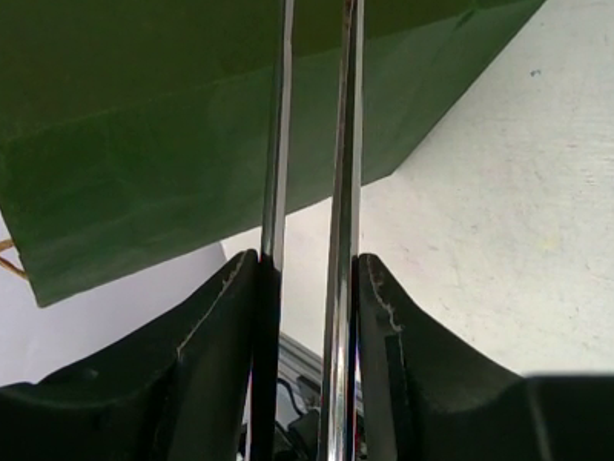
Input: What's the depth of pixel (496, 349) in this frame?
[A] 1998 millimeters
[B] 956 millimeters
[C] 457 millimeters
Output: C
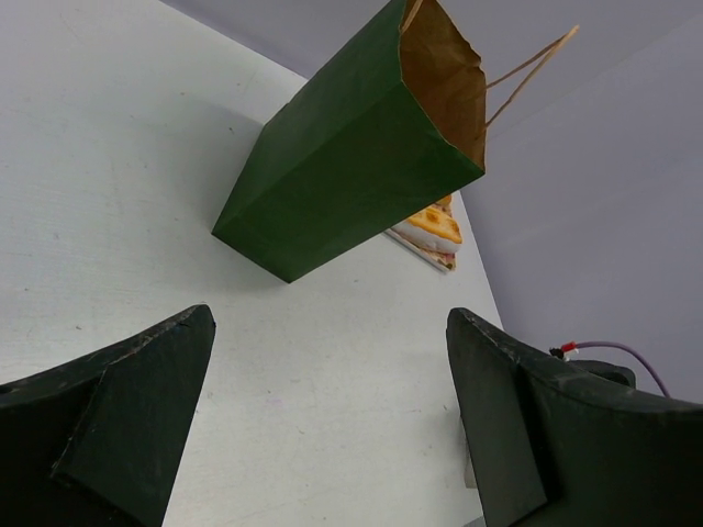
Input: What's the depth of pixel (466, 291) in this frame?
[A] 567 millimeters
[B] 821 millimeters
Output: B
